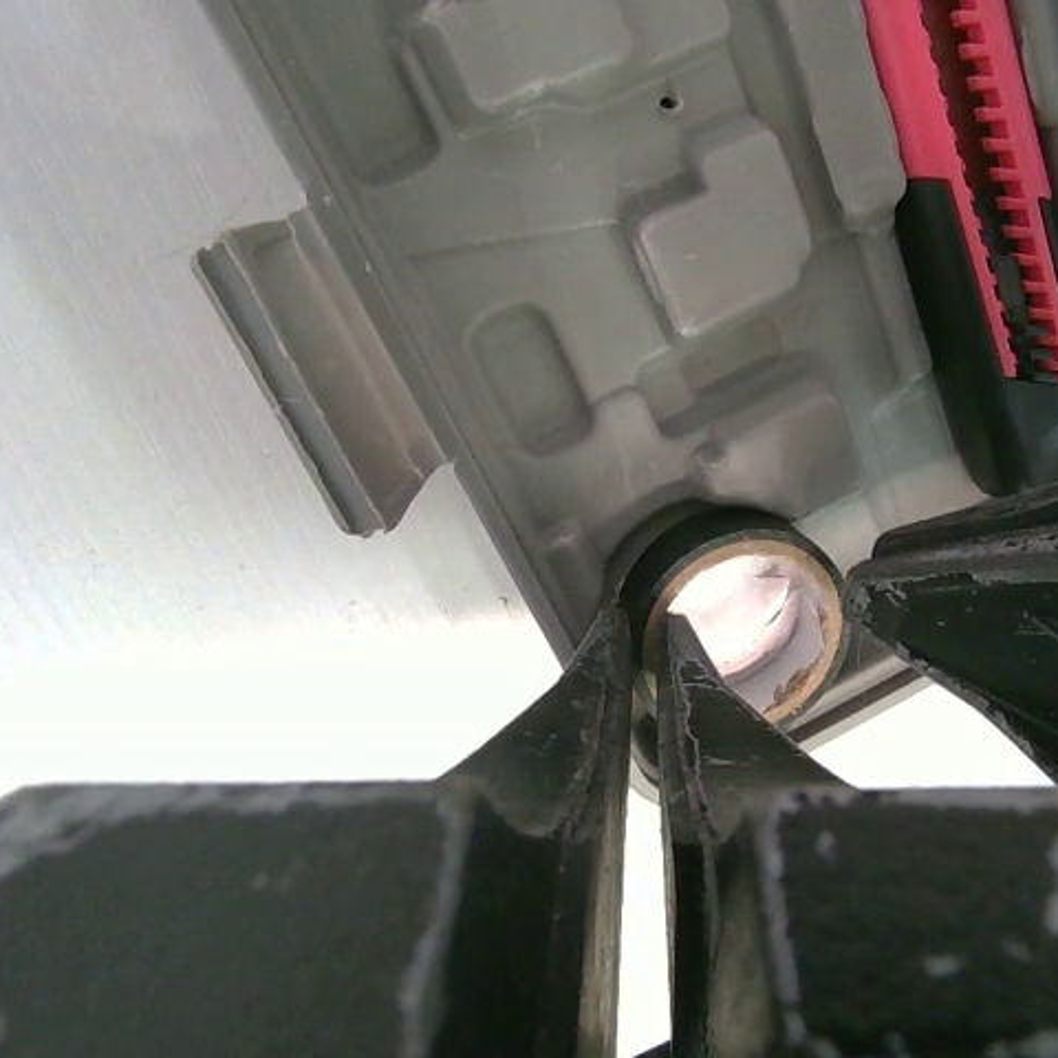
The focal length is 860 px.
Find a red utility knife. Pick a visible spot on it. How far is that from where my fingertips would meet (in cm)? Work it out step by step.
Where the fingertips would meet: pixel (641, 637), depth ≈ 14.9 cm
Red utility knife: pixel (973, 210), depth ≈ 14.4 cm
Ahead = object depth − fingertip depth = 14.4 − 14.9 = -0.5 cm
Right of the fingertips ≈ 5.6 cm
Down from the fingertips ≈ -7.3 cm
Total distance = √(ahead² + right² + down²) = √((-0.5)² + 5.6² + (-7.3)²) = 9.2 cm
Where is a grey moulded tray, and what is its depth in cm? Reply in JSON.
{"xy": [587, 270], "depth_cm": 14.0}
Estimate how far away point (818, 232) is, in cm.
14.8
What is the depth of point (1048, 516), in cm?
12.5
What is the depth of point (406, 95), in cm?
12.9
